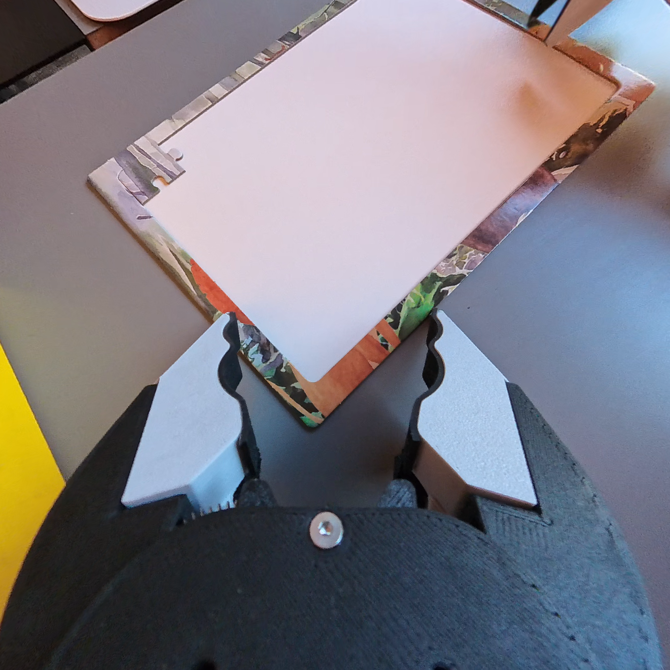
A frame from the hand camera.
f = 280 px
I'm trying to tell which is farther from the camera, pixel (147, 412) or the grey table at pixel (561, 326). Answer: grey table at pixel (561, 326)
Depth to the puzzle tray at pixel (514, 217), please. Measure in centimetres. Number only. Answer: 16.2
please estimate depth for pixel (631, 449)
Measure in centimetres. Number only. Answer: 12.9
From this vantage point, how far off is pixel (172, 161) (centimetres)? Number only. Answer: 18.3
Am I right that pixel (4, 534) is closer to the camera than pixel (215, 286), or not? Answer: yes
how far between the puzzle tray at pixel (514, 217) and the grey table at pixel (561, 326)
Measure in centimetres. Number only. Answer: 6.7
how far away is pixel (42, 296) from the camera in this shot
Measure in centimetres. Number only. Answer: 16.3
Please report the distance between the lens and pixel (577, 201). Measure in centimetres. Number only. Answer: 16.3
